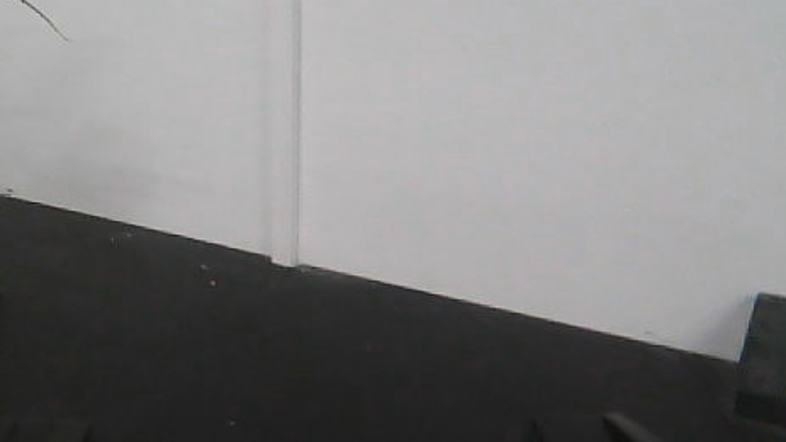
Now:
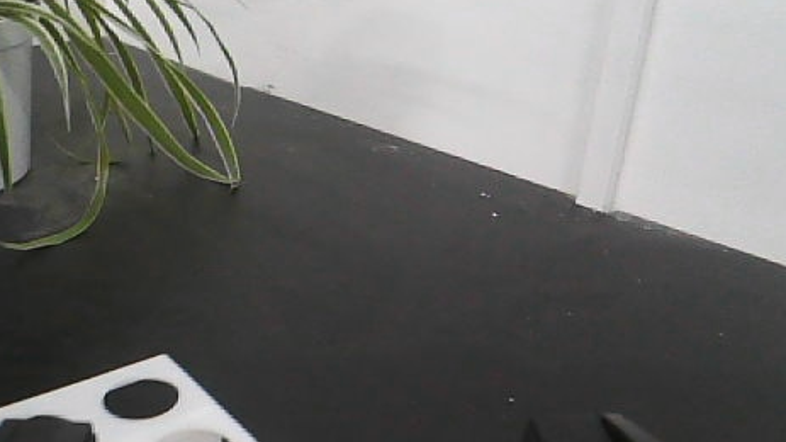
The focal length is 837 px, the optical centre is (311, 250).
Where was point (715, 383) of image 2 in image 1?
[364, 382]
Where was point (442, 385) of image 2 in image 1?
[185, 423]
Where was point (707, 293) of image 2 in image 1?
[361, 318]
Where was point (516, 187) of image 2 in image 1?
[228, 256]
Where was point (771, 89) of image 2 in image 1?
[380, 171]
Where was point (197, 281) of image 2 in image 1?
out of view
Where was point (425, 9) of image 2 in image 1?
[133, 123]
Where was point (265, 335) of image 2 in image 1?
[49, 415]
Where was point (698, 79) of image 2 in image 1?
[335, 166]
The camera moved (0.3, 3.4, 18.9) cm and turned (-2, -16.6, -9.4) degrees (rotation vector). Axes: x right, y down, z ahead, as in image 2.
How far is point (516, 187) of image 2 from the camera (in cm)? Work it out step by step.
Match in image 1: (228, 256)
Lens distortion: small
Corrected for the turn = (228, 256) rotated by (2, 16.6, 9.4) degrees = (474, 233)
Shift in y = 233 - 187 = 46 px
Pixels from centre = 233 - 250 = -17 px
Depth = (focal length * move down - pixels from centre * move ahead) / shift = (837 * 3.4 - (-17) * 18.9) / 46 = (2845.8 - (-321.3)) / 46 = 3167.1 / 46 = 68.8 cm
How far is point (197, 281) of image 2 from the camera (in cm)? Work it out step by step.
Match in image 1: out of view, so can't triangulate
Depth: about 52.8 cm
